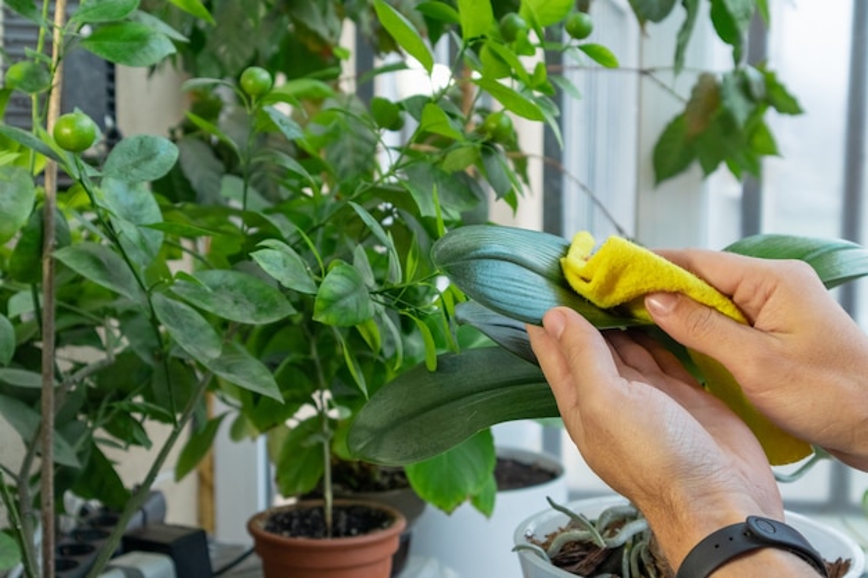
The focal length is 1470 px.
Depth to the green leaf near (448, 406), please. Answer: 94.4 centimetres
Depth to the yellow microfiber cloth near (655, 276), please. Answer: 86.8 centimetres
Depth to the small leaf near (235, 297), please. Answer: 92.6 centimetres
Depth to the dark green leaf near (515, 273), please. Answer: 87.4 centimetres
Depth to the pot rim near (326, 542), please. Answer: 113.2 centimetres
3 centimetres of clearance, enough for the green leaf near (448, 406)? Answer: nope
